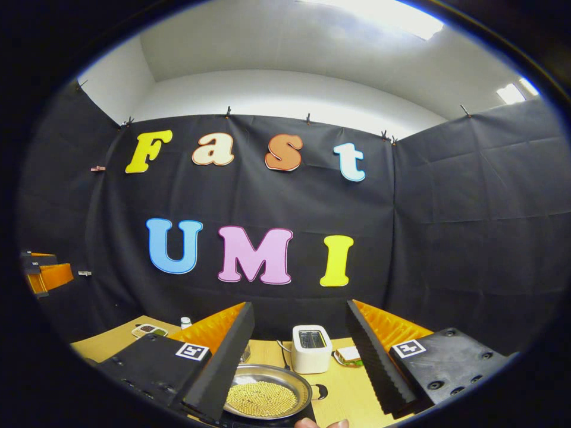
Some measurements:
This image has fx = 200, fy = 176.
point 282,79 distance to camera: 56 in.
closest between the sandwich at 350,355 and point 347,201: The sandwich at 350,355.
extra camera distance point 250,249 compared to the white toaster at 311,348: 19 in.
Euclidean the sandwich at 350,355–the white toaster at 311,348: 8 in.
